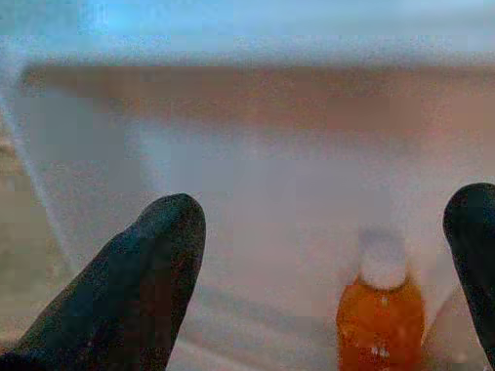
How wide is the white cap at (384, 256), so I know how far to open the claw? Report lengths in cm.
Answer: I'd put it at 2.6cm.
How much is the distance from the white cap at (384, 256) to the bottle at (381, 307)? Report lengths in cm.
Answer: Best guess: 3.0cm.
